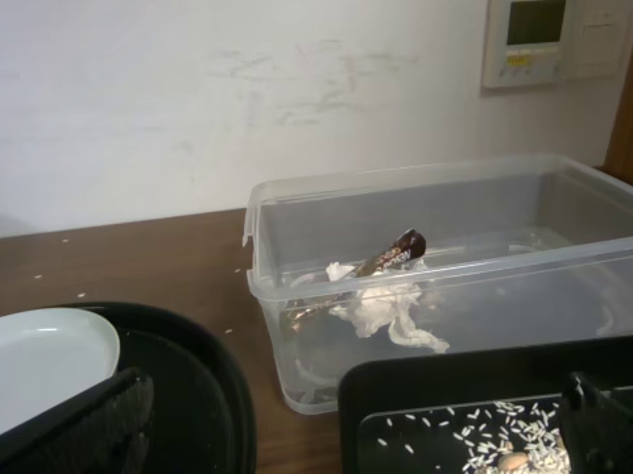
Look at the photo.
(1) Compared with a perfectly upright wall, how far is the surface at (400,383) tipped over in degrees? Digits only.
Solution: 10
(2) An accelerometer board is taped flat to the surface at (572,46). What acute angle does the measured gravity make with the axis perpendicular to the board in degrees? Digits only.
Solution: 86
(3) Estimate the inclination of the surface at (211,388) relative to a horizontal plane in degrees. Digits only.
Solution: 8
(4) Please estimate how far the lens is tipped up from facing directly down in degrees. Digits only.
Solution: 62
